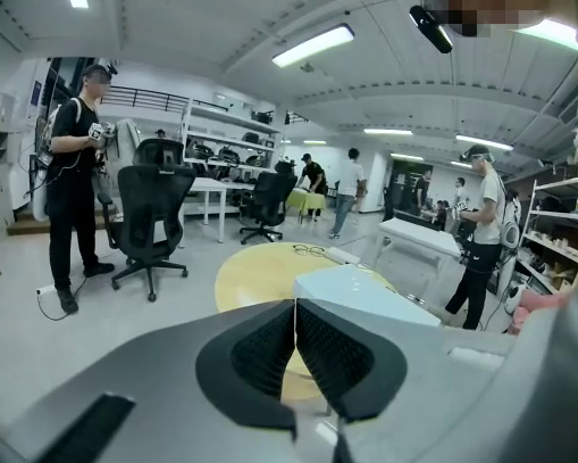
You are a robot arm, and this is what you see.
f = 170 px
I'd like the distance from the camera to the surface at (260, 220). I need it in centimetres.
219

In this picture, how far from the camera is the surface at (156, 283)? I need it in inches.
54

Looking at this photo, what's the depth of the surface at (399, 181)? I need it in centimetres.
510

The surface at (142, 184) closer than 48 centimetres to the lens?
no

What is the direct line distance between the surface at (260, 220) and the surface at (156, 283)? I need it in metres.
1.36

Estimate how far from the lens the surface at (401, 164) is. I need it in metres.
4.90

